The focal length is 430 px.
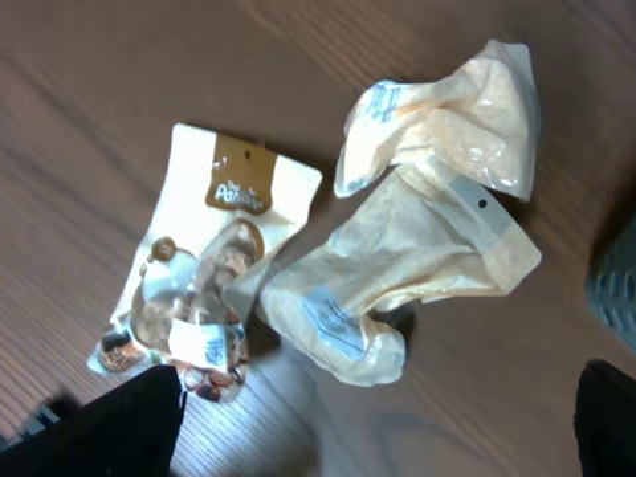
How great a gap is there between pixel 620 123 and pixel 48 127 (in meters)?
0.544

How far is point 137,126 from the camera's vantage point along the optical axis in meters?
0.422

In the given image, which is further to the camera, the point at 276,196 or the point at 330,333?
the point at 276,196

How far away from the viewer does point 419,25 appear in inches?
15.96

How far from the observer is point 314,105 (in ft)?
1.340

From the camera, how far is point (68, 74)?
43.2 centimetres

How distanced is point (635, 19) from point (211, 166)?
42.8 centimetres

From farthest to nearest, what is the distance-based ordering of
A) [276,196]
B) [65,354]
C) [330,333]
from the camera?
[65,354] > [276,196] > [330,333]

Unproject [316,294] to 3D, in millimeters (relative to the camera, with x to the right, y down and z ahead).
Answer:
(-1, 46, 357)

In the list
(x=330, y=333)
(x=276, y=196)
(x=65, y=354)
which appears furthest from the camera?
(x=65, y=354)

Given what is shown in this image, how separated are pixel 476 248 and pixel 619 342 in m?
0.163

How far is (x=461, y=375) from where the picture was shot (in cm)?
37.7

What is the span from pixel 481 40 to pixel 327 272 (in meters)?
0.265

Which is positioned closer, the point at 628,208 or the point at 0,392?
the point at 628,208

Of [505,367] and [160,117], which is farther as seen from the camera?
[160,117]

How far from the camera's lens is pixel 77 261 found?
0.418m

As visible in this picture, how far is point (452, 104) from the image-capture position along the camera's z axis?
0.344 metres

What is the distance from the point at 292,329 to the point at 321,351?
0.120 feet

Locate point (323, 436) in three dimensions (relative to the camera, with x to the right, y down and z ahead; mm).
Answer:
(6, 178, 385)

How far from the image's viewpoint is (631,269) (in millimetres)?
285

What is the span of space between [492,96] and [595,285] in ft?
0.605

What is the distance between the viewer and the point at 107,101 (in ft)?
1.399

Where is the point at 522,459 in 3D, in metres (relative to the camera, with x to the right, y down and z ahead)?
(0.183, 0.197, 0.367)
